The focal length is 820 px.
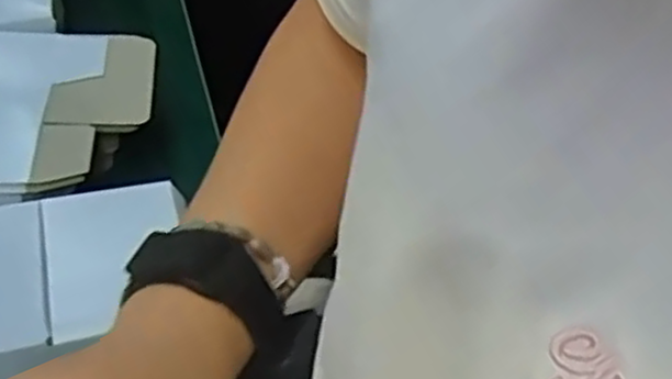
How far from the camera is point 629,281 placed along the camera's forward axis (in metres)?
0.173

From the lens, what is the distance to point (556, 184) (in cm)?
18.2

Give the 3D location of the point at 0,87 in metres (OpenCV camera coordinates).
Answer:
(-0.235, -0.071, 0.559)

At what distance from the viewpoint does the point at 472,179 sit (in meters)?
0.191

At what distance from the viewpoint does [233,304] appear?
0.281 metres

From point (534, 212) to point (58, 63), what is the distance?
0.473 meters

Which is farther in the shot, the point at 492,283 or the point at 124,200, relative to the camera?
the point at 124,200

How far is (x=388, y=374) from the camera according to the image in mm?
225

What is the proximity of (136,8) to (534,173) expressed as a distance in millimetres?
614

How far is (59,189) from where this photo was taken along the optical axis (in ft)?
1.656

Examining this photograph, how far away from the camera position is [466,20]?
0.193 metres

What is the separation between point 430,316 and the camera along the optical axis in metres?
0.208

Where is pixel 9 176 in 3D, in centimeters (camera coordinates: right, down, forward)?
(-20.5, -0.8, 50.3)

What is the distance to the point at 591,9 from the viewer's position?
0.575 feet

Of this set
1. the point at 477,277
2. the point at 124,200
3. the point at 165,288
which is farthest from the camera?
the point at 124,200

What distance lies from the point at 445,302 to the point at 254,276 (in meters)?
0.103

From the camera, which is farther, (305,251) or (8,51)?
(8,51)

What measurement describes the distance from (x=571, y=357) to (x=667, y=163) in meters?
0.047

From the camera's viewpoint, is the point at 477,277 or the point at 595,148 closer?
the point at 595,148

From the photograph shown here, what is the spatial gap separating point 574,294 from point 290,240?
0.505 ft

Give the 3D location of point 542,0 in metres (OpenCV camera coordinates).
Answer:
(0.045, -0.041, 0.181)

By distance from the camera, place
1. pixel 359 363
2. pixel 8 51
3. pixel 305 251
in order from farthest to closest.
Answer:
pixel 8 51 → pixel 305 251 → pixel 359 363
